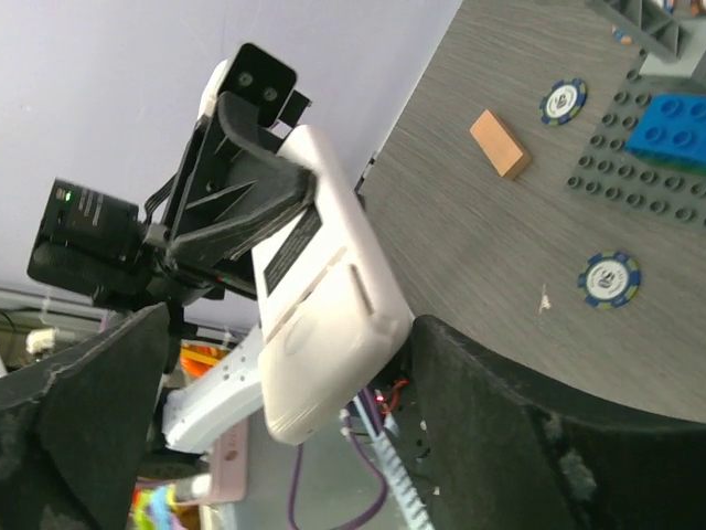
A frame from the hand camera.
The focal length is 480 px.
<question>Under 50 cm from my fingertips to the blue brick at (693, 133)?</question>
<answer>Yes</answer>
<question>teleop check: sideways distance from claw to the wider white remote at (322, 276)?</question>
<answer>Right by 1.1 cm</answer>
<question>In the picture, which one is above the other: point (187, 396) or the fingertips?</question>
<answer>The fingertips</answer>
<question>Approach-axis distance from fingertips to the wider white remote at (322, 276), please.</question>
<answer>About 1.2 cm</answer>
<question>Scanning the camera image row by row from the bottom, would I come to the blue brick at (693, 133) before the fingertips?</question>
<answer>No</answer>
